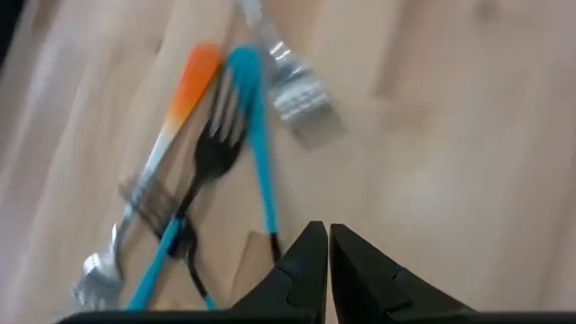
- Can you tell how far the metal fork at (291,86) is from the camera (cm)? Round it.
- about 21 cm
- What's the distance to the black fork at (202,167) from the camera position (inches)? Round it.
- about 8 in
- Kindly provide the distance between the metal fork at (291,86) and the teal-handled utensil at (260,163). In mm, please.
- about 49 mm
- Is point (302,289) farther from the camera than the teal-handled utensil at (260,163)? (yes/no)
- no
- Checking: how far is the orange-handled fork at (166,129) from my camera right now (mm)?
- about 215 mm
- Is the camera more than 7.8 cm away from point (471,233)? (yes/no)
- yes
